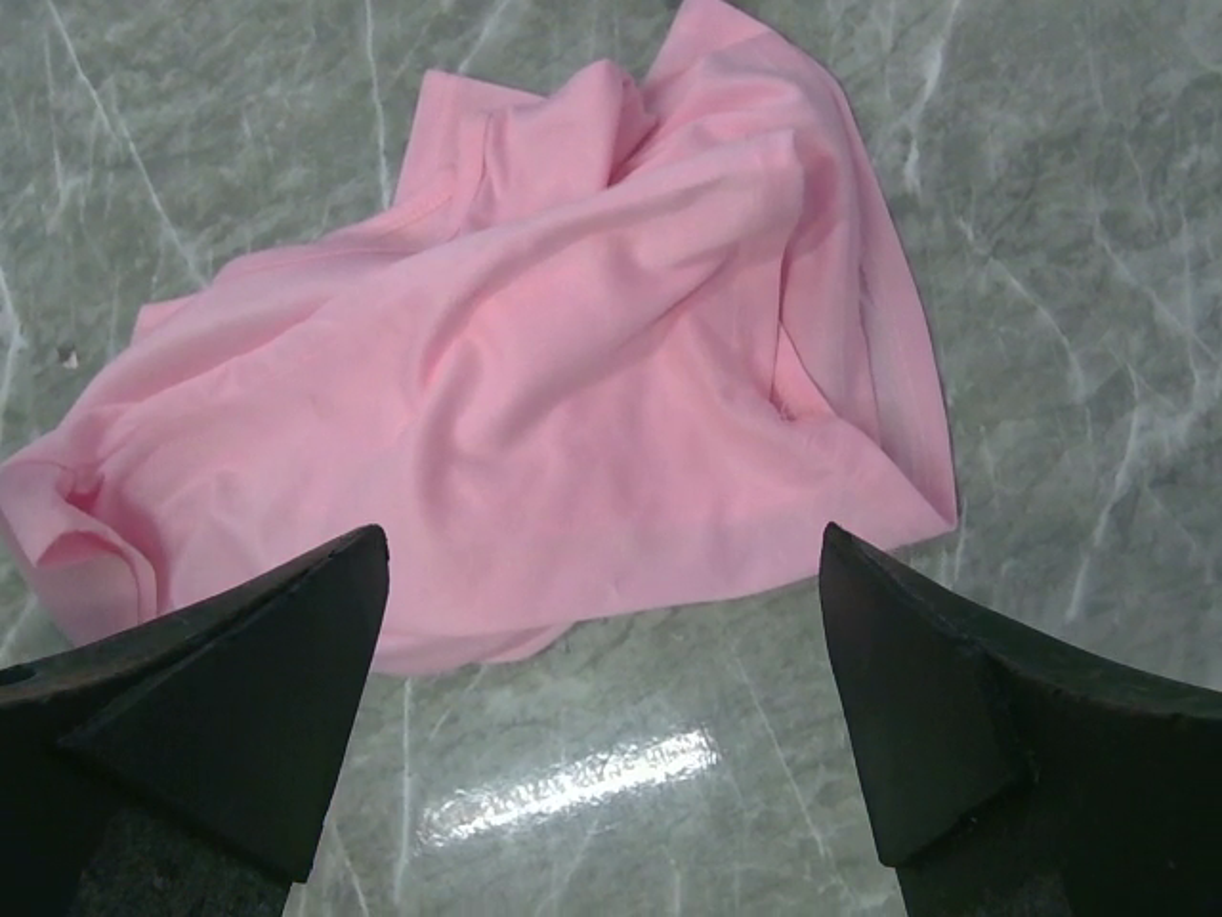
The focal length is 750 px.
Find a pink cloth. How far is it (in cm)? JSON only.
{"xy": [621, 352], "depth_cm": 29.2}
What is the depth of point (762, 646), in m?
0.305
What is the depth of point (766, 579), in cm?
29.4
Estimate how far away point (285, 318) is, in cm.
31.5
